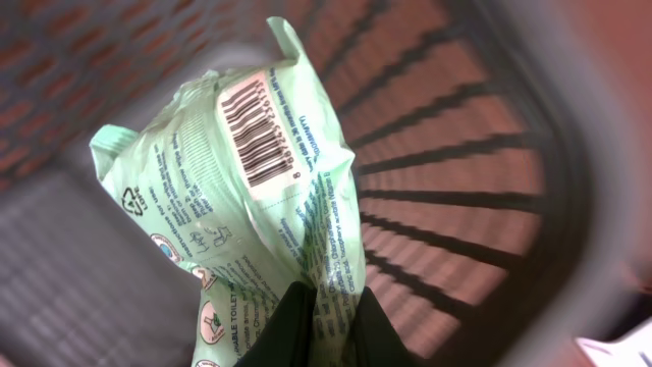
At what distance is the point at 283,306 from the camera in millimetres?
77

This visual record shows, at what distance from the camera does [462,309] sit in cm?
16.9

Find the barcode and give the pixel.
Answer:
(263, 128)

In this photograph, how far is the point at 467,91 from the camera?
0.598 ft

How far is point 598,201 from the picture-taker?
0.476 feet

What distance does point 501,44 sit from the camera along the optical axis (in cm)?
14.8

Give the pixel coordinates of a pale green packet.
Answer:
(245, 204)

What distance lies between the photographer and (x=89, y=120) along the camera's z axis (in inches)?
11.28

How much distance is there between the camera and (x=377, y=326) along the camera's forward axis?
0.224 feet

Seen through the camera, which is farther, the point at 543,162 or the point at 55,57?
the point at 55,57

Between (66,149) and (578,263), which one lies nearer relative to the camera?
(578,263)

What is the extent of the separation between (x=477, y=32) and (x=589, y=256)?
113 mm

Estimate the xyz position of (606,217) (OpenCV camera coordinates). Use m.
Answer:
(0.122, 0.014, 0.143)

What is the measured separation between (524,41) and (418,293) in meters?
0.143

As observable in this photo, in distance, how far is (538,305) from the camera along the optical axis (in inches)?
5.67

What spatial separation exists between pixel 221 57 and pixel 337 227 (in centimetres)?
31.2

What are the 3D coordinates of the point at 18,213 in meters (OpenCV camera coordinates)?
(-0.279, 0.026, 0.297)

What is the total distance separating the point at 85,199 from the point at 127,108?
9.5cm
